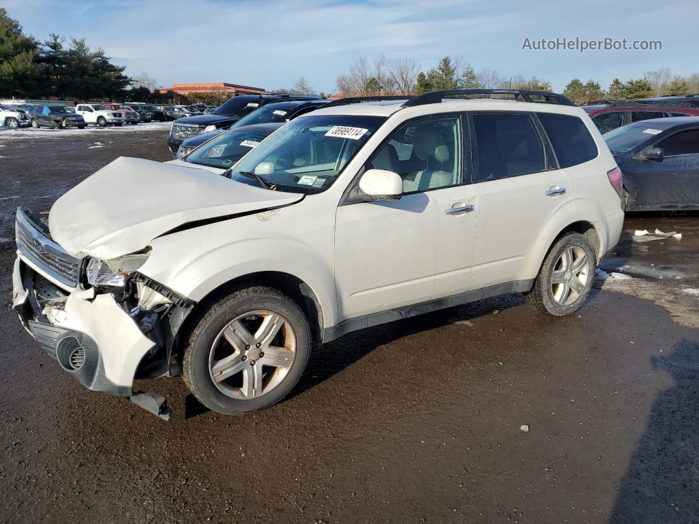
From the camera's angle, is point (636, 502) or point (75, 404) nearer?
point (636, 502)

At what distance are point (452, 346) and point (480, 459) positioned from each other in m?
1.53

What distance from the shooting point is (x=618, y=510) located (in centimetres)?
273

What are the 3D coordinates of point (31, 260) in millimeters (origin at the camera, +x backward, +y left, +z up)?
(-3551, 2014, 9)

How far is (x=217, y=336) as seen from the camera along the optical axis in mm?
3223

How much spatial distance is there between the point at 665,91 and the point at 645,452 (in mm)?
52159

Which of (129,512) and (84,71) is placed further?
(84,71)

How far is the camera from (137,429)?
3371 mm

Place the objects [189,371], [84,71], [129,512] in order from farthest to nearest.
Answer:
[84,71]
[189,371]
[129,512]

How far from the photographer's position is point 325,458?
10.3ft

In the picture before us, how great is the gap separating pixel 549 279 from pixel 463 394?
165cm

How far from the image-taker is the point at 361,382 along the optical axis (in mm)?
3980

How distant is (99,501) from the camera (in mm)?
2758

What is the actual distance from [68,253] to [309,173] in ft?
5.43

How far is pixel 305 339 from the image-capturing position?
3.56m

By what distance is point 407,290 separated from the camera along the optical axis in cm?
405

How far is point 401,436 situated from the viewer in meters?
3.34

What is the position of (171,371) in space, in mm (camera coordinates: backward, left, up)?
(-3205, 1019, -629)

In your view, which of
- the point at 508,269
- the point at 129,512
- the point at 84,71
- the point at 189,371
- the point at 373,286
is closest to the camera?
the point at 129,512

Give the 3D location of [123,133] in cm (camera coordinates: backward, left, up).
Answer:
(-3112, 1256, 714)

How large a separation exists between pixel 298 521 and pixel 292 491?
22 cm

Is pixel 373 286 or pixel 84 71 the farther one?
pixel 84 71

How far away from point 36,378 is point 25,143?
2309cm
